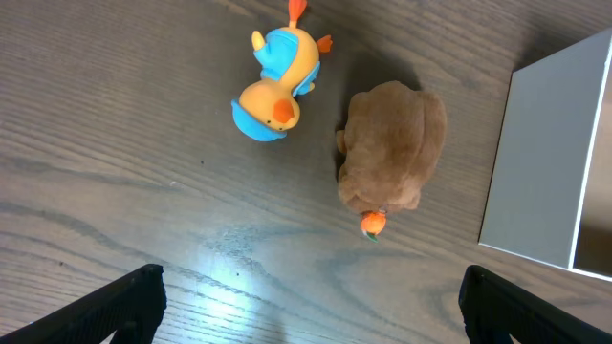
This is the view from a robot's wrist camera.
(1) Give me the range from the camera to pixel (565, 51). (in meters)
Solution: 0.263 m
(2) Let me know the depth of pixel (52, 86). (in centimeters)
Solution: 28.0 cm
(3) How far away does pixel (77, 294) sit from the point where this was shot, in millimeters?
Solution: 275 mm
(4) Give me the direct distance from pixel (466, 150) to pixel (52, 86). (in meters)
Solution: 0.402 m
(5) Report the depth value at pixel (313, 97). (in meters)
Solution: 0.305 m
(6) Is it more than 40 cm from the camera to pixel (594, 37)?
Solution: nope
